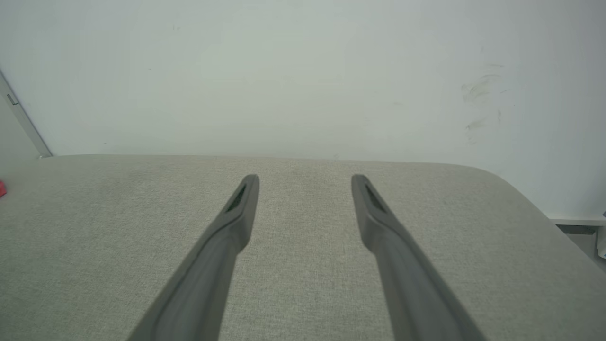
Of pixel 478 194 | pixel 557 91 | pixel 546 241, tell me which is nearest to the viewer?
pixel 546 241

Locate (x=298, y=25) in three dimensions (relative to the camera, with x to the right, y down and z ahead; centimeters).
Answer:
(-0.5, -32.1, 51.9)

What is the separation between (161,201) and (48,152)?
869 mm

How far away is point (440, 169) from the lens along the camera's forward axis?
0.44m

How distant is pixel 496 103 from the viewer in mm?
547

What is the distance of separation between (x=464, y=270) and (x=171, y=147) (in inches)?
31.09

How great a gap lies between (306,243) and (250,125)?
461 mm

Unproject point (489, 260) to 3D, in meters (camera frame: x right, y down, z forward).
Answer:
(0.218, 0.108, 0.258)

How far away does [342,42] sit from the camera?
0.53 meters

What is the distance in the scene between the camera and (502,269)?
0.25 meters

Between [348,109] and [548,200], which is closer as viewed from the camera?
[348,109]

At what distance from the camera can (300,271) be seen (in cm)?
24.8

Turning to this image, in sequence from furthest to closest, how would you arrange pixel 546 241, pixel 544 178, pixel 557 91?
pixel 544 178 > pixel 557 91 > pixel 546 241

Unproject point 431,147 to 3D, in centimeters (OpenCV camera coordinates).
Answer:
(35.5, -5.5, 62.6)

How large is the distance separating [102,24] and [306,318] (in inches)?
31.45

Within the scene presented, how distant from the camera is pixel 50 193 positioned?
385 mm

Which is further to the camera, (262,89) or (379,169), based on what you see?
(262,89)

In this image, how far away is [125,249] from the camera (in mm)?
276

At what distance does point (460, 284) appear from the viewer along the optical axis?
23.5 centimetres

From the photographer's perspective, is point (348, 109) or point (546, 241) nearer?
point (546, 241)

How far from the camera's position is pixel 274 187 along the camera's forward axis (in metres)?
0.38

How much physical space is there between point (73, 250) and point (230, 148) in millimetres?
466

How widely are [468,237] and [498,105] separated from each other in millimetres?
446
